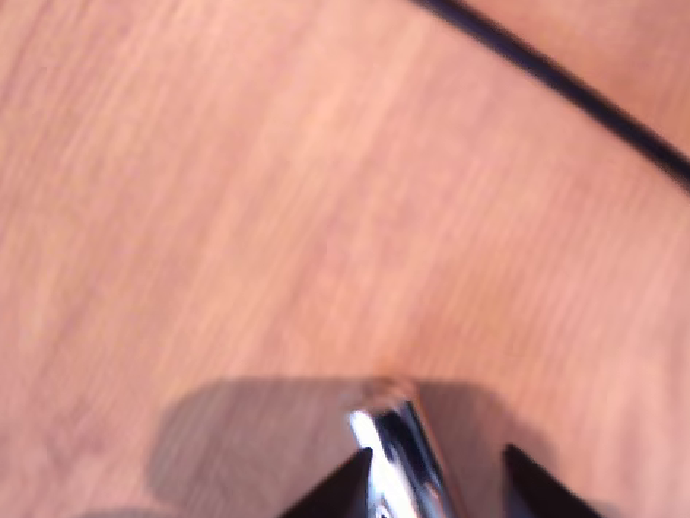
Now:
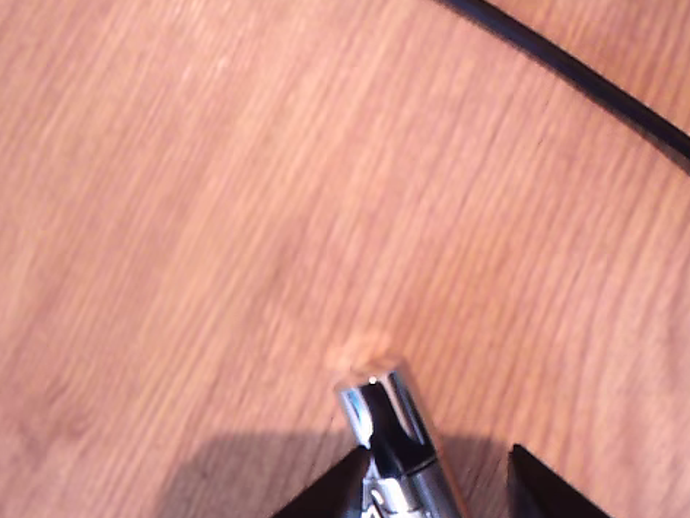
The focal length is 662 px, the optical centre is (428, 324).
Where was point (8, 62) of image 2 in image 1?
[30, 85]
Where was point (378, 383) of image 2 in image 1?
[392, 408]
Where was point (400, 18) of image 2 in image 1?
[418, 46]
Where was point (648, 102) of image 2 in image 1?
[662, 132]
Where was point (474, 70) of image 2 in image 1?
[492, 99]
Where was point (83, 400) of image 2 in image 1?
[105, 418]
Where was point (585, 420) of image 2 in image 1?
[590, 441]
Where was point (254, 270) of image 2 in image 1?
[272, 294]
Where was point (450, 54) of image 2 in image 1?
[468, 83]
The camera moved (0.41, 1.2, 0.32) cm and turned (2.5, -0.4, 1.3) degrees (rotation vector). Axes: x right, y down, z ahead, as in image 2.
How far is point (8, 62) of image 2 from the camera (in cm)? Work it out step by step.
Same point in image 1: (30, 85)
Lens distortion: small
With the camera's turn undone = (30, 85) rotated by (-2.5, 0.4, -1.3) degrees = (37, 127)
Parallax in y = 127 − 62 = 65 px
Pixels from centre = 127 − 324 = -197 px
Depth = (focal length × move down − pixels from centre × move ahead) / parallax = (662 × 1.2 − (-197) × 0.32) / 65 = (794.4 − (-63.04)) / 65 = 857.44 / 65 = 13.2 cm
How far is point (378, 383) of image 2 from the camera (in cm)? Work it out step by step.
Same point in image 1: (392, 408)
Lens distortion: small
With the camera's turn undone = (392, 408) rotated by (-2.5, 0.4, -1.3) degrees = (399, 438)
Parallax in y = 438 − 383 = 55 px
Pixels from centre = 438 − 324 = 114 px
Depth = (focal length × move down − pixels from centre × move ahead) / parallax = (662 × 1.2 − 114 × 0.32) / 55 = (794.4 − 36.48) / 55 = 757.92 / 55 = 13.8 cm
